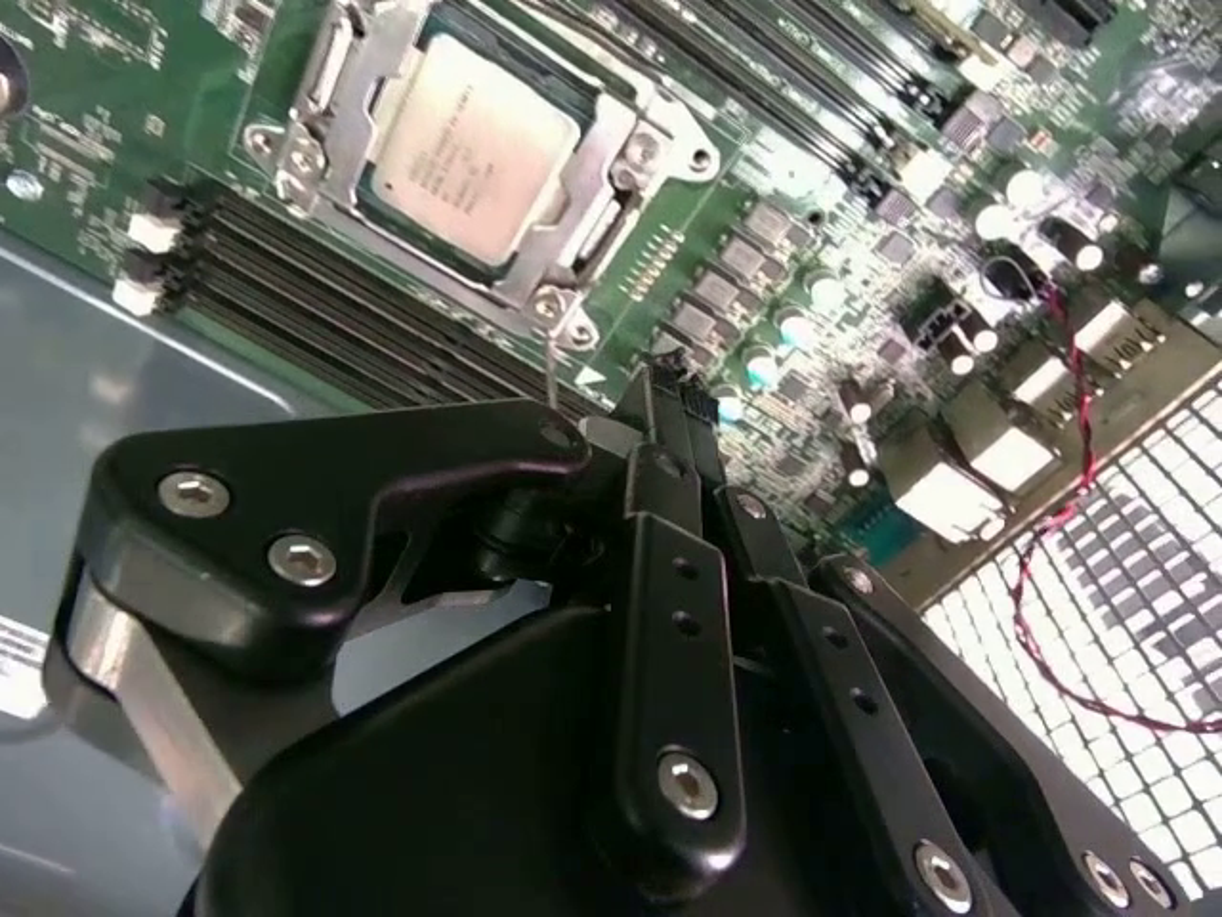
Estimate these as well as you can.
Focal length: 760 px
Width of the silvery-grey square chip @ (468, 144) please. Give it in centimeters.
approximately 3.9 centimeters
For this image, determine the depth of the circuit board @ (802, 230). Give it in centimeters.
approximately 19.0 centimeters
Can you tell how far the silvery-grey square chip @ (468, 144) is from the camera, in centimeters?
approximately 17.8 centimeters
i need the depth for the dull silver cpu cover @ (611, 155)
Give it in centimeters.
approximately 17.8 centimeters
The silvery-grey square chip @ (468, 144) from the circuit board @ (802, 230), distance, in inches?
approximately 3.3 inches
